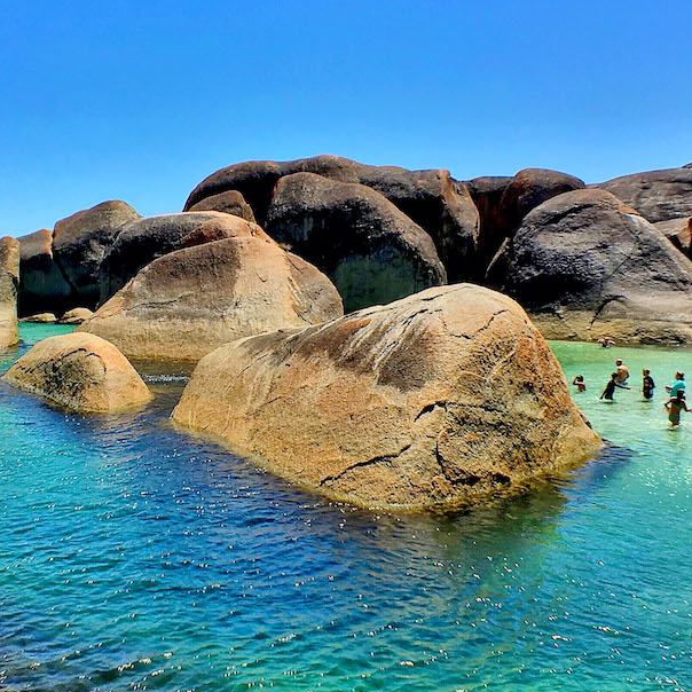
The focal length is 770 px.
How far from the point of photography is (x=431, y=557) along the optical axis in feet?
22.6

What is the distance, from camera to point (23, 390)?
16619mm

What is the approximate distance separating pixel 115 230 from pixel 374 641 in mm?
36703

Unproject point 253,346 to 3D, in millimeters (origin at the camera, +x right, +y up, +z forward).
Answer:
(-1473, -12, 12597)

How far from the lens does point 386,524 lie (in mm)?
7770

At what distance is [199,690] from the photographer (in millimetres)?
4840

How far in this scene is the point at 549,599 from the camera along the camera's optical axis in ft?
19.8

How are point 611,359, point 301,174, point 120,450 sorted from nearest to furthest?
point 120,450 → point 611,359 → point 301,174

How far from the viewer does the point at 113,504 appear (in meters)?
8.62

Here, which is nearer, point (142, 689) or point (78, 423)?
point (142, 689)

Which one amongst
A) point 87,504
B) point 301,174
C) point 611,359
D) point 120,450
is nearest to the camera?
point 87,504

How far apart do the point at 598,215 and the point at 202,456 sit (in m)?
24.2

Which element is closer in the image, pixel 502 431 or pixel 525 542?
pixel 525 542

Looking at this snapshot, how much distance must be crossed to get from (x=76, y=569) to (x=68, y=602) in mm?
671

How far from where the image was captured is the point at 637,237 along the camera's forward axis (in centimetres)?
2938

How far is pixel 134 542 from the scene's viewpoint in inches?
293

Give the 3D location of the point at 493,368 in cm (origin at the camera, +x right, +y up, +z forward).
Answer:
(180, -27, 927)

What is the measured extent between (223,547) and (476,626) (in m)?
2.67

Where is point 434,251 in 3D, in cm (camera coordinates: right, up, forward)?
(369, 390, 3164)

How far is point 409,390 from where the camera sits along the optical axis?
8.90 metres

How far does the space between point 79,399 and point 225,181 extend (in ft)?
80.0

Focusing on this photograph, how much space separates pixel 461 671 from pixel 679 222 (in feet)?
131
